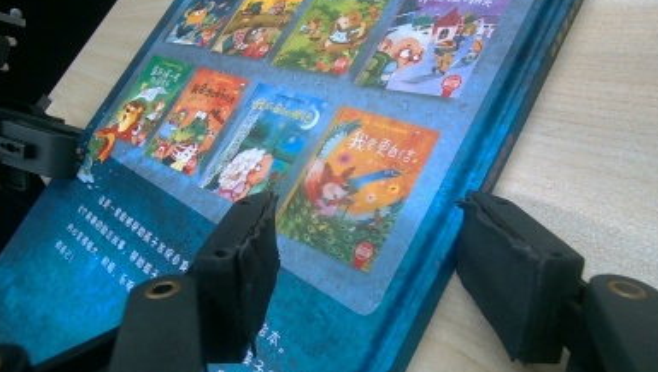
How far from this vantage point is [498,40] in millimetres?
113

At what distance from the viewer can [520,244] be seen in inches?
2.70

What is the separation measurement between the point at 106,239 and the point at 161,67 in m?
0.105

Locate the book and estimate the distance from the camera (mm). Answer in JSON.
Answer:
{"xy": [315, 77], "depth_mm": 157}

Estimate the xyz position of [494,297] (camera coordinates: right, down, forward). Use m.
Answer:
(0.034, 0.023, 0.076)

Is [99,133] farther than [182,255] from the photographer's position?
Yes

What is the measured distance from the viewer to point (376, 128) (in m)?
0.122

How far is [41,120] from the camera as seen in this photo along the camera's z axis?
243 millimetres

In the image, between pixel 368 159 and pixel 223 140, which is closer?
pixel 368 159

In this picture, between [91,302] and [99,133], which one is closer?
[91,302]

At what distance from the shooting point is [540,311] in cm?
6.5

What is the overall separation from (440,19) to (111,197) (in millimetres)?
173

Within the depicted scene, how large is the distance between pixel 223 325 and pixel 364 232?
4.8cm

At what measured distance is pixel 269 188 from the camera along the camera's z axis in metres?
0.139

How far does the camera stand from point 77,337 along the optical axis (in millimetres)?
163

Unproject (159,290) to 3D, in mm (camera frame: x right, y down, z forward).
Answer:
(-29, 18, 63)

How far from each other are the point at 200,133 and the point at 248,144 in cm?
3.3

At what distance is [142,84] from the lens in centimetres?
22.4
